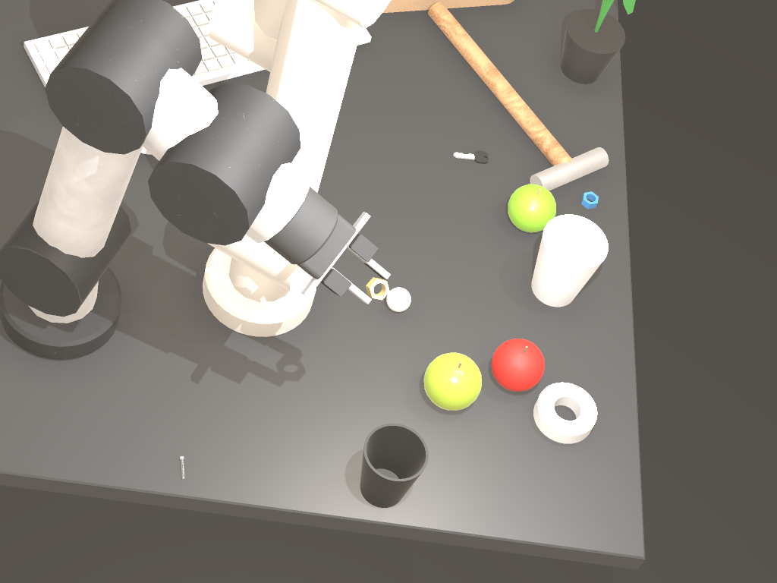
Q: Work out how far the key located at (475, 156) is from the camera's viewpoint.
A: The key located at (475, 156) has a depth from the camera of 2.14m.
Q: Work out how far the ball located at (398, 299) is from the camera's viewpoint.
A: The ball located at (398, 299) has a depth from the camera of 1.95m.
Q: Work out how far the cup located at (392, 461) is from the camera's viewpoint.
A: The cup located at (392, 461) has a depth from the camera of 1.83m.
Q: Work out how far the nut located at (591, 197) is from the camera's viewpoint.
A: The nut located at (591, 197) has a depth from the camera of 2.13m.
